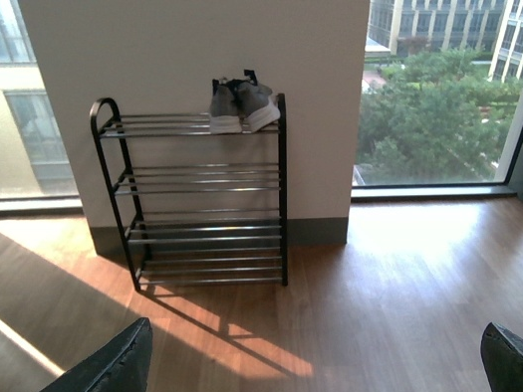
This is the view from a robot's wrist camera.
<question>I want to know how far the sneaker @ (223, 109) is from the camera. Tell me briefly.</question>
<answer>Looks like 90.8cm.</answer>
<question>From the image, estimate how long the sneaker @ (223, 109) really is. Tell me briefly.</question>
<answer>11.1cm.</answer>
